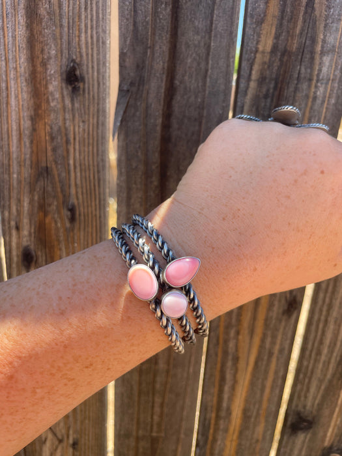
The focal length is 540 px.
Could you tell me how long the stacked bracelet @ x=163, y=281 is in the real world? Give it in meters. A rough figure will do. 0.06
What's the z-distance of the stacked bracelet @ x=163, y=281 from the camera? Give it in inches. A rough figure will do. 9
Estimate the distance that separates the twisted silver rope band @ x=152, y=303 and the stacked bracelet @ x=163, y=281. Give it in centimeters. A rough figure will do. 1
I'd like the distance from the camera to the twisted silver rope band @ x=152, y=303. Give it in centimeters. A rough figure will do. 24
